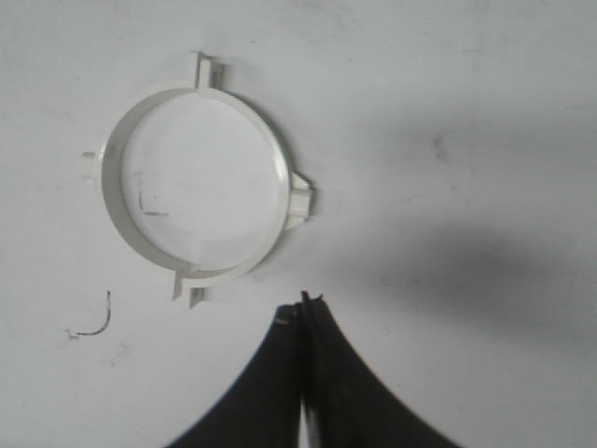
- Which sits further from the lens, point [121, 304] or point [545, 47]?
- Point [121, 304]
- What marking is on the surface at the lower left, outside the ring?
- A thin, dark curved line
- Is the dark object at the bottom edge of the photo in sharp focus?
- No, the dark object at the bottom edge is blurry.
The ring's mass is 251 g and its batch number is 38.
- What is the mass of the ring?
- 251 g
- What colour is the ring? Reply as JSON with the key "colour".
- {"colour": "white"}
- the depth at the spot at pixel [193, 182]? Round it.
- Around 0.29 metres
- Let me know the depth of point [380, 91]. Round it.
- Around 0.26 metres
